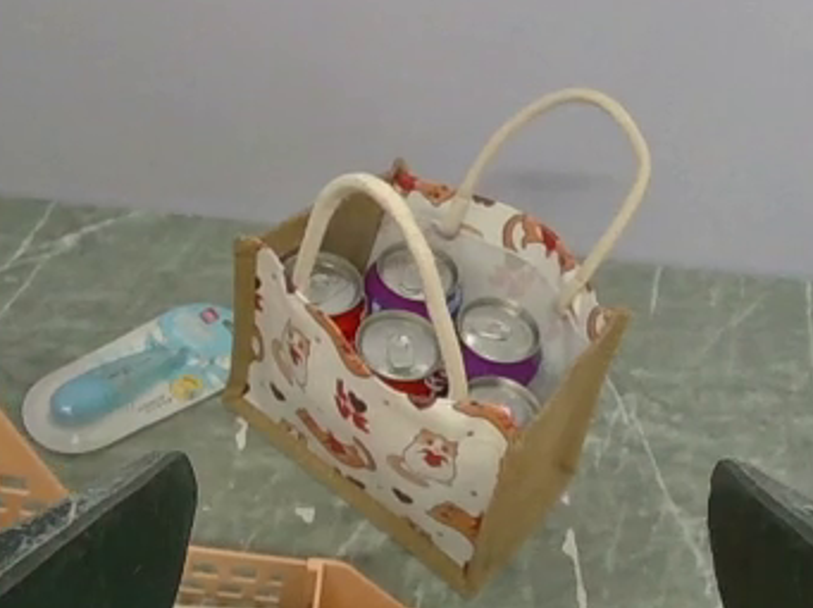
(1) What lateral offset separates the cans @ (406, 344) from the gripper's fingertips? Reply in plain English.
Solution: The off-center distance of the cans @ (406, 344) from the gripper centerline is 35 millimetres to the left.
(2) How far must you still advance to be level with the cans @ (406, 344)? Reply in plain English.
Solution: The approach-axis offset between the TCP and the cans @ (406, 344) is 286 millimetres.
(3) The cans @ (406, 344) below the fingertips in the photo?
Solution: No.
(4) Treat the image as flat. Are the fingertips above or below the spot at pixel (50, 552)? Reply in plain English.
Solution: In the image, the fingertips are above the spot at pixel (50, 552).
